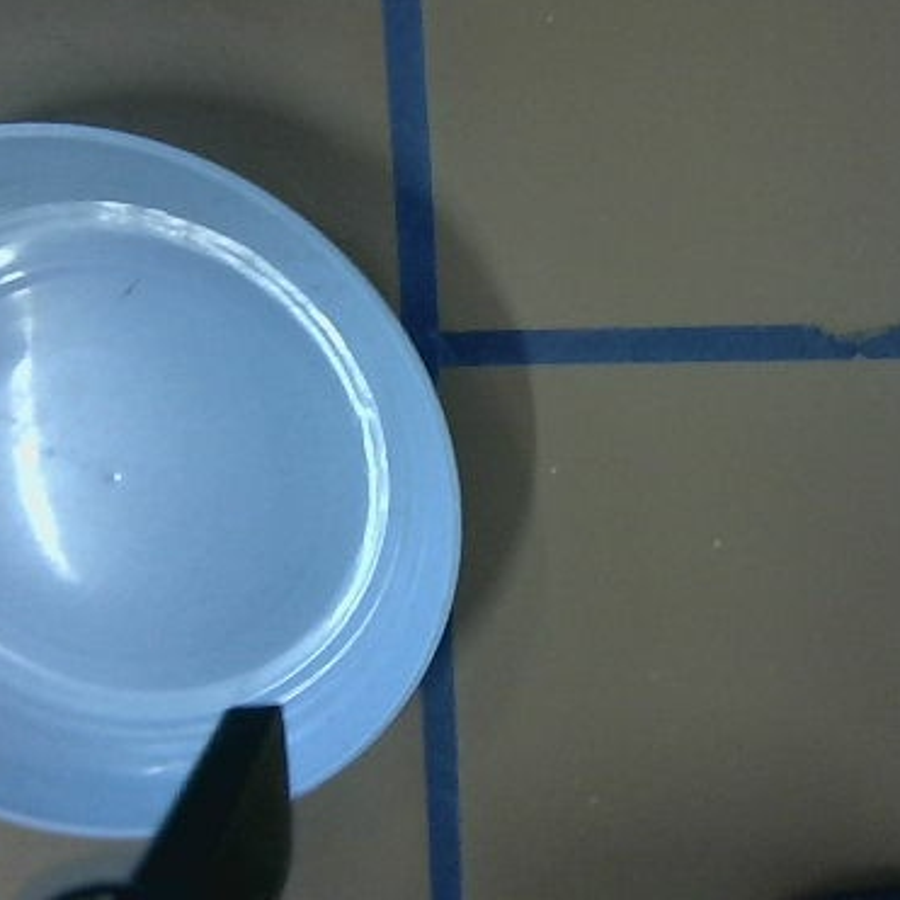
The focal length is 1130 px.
Say how far the tool tip is from the plate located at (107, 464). Measure in mm. Roughly is fine.
201 mm
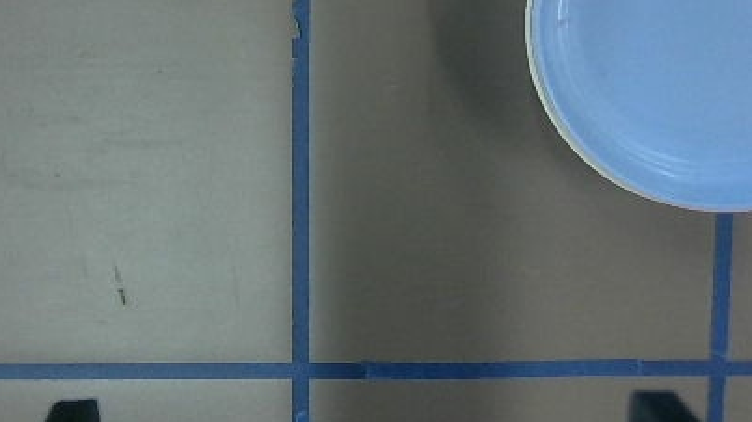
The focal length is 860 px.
Say how far the tool tip is from the plate located at (706, 19). Measure in mm. Roughly is fine.
394 mm
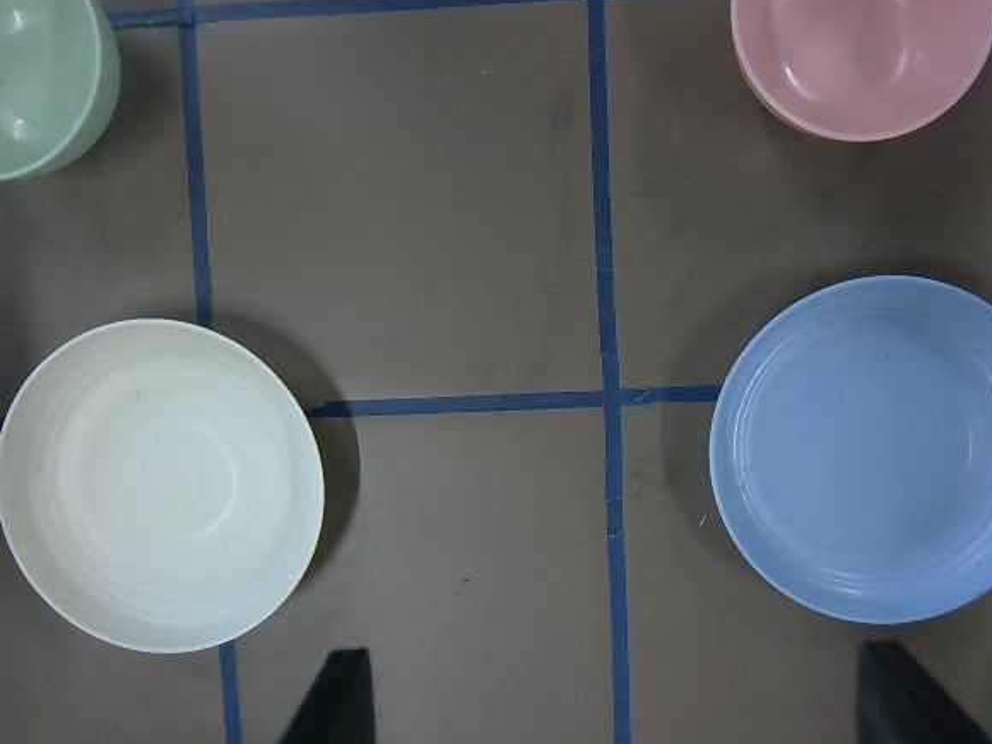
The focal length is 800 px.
Say how far the tool tip is from the plate located at (886, 428). Measure in mm. Roughly is fine.
366 mm
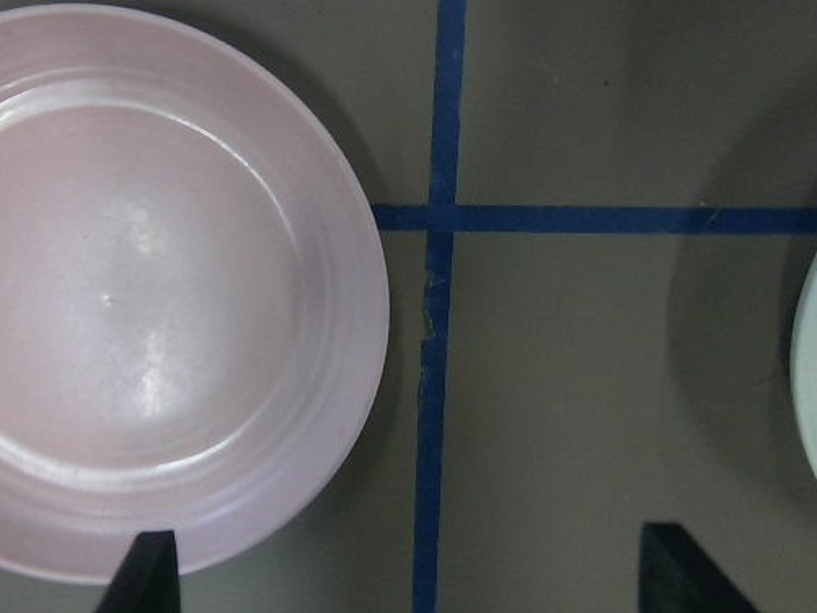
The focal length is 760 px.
Say how far the tool tip is from the plate located at (103, 295). Measure in mm. Roughly is fine.
159 mm
